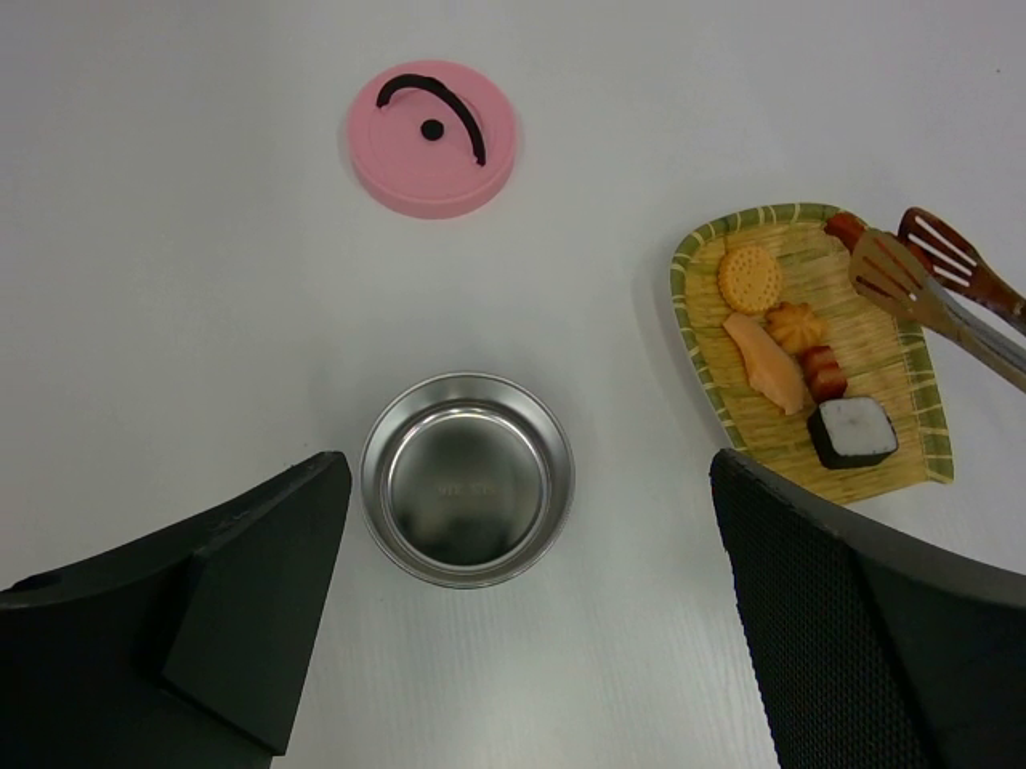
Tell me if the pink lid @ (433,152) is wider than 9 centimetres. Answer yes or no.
yes
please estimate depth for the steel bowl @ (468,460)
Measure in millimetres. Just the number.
394
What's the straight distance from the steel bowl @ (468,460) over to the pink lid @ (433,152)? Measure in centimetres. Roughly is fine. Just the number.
22
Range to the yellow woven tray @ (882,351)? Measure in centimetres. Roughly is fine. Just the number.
43
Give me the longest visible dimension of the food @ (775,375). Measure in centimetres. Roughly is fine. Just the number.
7
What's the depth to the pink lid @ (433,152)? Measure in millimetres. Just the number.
444
